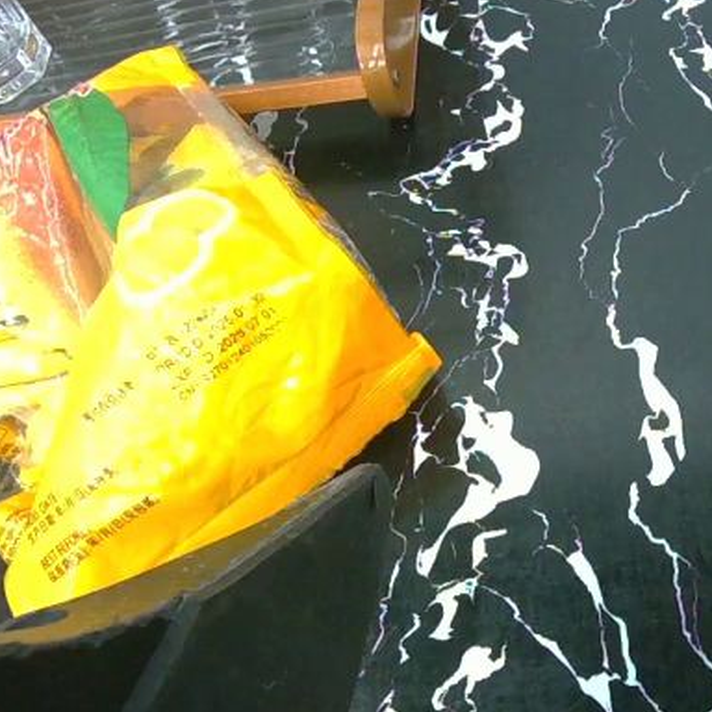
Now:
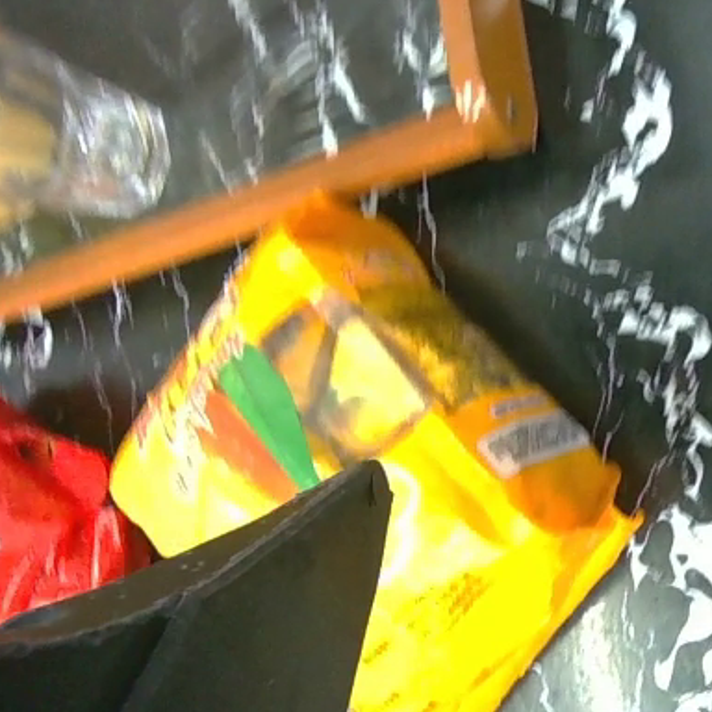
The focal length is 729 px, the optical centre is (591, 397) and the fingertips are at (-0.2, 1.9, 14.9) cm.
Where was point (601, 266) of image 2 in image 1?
[442, 210]
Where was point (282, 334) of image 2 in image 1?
[138, 98]
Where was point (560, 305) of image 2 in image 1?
[399, 231]
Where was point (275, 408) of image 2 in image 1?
[105, 144]
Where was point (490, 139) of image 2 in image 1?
[374, 84]
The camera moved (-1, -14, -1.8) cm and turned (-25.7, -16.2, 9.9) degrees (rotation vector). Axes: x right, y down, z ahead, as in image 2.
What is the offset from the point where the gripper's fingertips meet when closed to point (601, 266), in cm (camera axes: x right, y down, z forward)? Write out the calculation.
Match in image 1: (442, 210)
Lens distortion: small
Corrected for the turn = (442, 210) rotated by (25.7, 16.2, -9.9) degrees = (573, -185)
Disparity in y = -185 - 266 = -451 px
Pixels from centre = -185 - 397 = -582 px
Depth = (focal length × move down - pixels from centre × move ahead) / disparity = (729 × (-14) - (-582) × (-1.8)) / (-451) = (-10206 - 1047.6) / (-451) = -11253.6 / (-451) = 25.0 cm
Right of the camera = (x - centre x) × depth / focal length = (601 - 591) × 25.0 / 729 = 0.3 cm
Down from the camera = (y - centre y) × depth / focal length = (266 - 397) × 25.0 / 729 = -4.5 cm
From the fingertips = (right, down, depth) - fingertips = (0.3, -4.5, 25.0) - (-0.2, 1.9, 14.9) = (0.5, -6.4, 10.1) cm
Between the fingers? no
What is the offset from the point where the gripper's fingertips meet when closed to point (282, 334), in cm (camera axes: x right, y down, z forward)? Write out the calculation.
Match in image 1: (138, 98)
Lens distortion: small
Corrected for the turn = (138, 98) rotated by (25.7, 16.2, -9.9) degrees = (222, -218)
Disparity in y = -218 - 334 = -552 px
Pixels from centre = -218 - 397 = -615 px
Depth = (focal length × move down - pixels from centre × move ahead) / disparity = (729 × (-14) - (-615) × (-1.8)) / (-552) = (-10206 - 1107) / (-552) = -11313 / (-552) = 20.5 cm
Right of the camera = (x - centre x) × depth / focal length = (282 - 591) × 20.5 / 729 = -8.7 cm
Down from the camera = (y - centre y) × depth / focal length = (334 - 397) × 20.5 / 729 = -1.8 cm
From the fingertips = (right, down, depth) - fingertips = (-8.7, -1.8, 20.5) - (-0.2, 1.9, 14.9) = (-8.5, -3.7, 5.6) cm
Between the fingers? no
